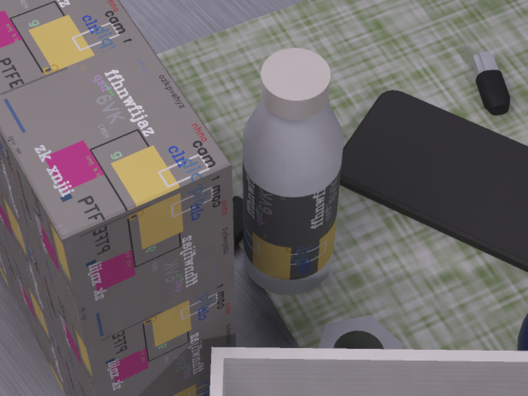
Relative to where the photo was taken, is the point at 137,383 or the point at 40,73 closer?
the point at 40,73

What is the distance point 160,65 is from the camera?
444 millimetres

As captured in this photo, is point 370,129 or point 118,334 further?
point 370,129

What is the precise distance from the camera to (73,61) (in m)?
0.444

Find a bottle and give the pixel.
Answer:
(291, 175)

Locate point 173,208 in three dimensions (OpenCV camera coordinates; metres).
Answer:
(-0.030, 0.003, 0.421)

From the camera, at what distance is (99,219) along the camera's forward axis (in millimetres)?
405

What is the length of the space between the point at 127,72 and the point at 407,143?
27.9cm

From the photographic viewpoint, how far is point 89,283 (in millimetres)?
429

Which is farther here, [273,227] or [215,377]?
[273,227]

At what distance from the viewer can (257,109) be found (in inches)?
21.99

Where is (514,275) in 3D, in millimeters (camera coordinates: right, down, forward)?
(130, 40, 651)

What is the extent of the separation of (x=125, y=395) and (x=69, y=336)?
0.115 ft

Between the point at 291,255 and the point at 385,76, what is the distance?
0.164m

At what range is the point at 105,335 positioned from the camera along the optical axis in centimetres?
46.0

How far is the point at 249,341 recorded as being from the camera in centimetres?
62.8

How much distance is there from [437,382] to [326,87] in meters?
0.133

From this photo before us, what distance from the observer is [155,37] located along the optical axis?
2.453 feet
